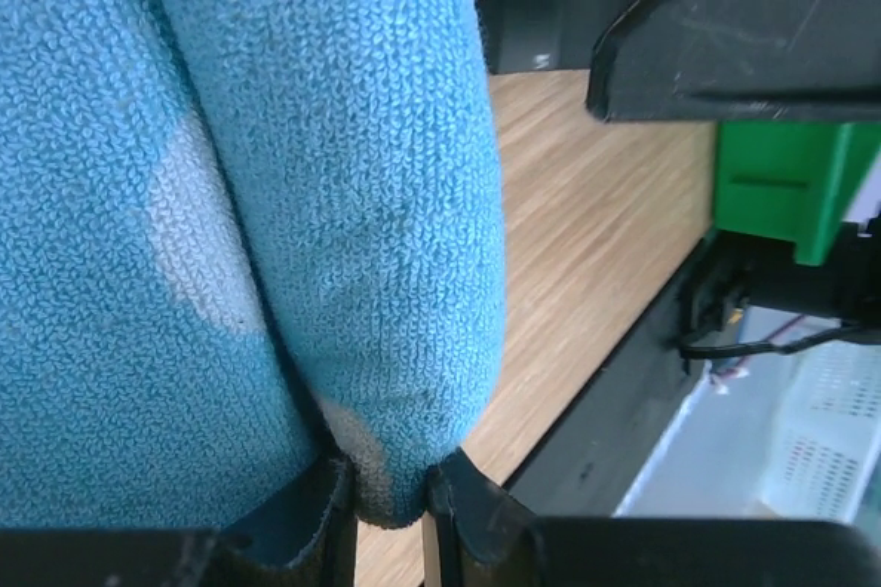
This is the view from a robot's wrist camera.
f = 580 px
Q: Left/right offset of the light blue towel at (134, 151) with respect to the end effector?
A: left by 3.7 cm
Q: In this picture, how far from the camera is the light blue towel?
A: 8.5 cm
